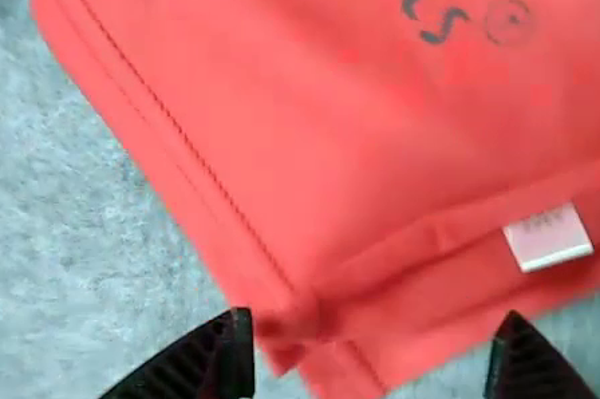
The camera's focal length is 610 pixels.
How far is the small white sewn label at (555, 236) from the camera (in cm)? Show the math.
Physical span ≈ 1.8 cm
Endpoints: (511, 253), (584, 227)
Span in pixels = √((584 − 511)² + (253 − 227)²) = 77 px
Depth = focal length × physical span / span in pixels = 610 × 1.8 / 77 = 14.3 cm
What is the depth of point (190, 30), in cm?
15.7
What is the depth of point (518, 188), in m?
0.150
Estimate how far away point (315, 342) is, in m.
0.161
